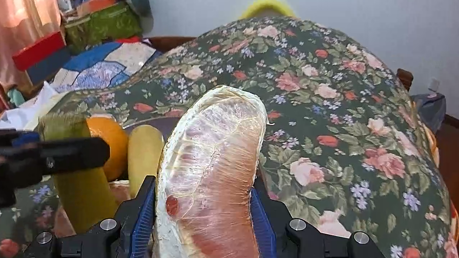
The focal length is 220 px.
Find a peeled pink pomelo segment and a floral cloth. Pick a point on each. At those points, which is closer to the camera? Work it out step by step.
Peeled pink pomelo segment: at (206, 244), depth ≈ 9.2 cm
Floral cloth: at (346, 156), depth ≈ 20.2 cm
Comparison: 9.2 < 20.2
Closer: peeled pink pomelo segment
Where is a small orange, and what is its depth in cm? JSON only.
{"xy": [102, 125], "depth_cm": 19.3}
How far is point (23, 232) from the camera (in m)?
0.16
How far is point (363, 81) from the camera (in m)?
0.34
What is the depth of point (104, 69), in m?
0.85
